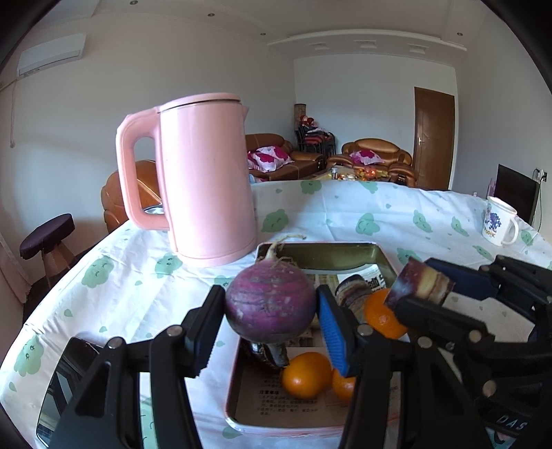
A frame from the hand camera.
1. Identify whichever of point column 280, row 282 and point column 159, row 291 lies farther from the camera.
My answer is point column 159, row 291.
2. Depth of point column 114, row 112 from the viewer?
144.7 centimetres from the camera.
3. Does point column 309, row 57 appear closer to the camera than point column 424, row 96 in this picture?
Nope
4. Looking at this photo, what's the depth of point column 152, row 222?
26.4 centimetres or so.
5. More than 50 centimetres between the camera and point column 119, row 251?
Nope
